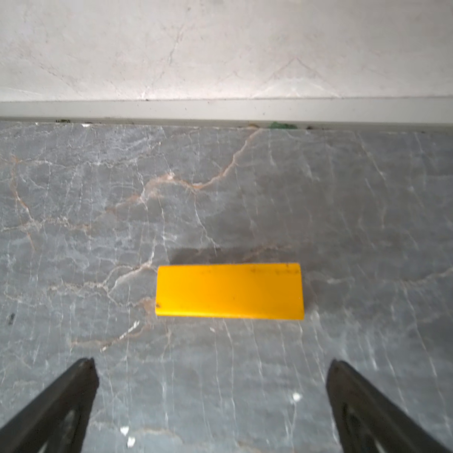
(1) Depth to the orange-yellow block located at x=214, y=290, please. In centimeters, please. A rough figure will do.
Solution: I'd say 15cm.
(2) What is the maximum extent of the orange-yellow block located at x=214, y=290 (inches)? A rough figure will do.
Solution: About 3in.
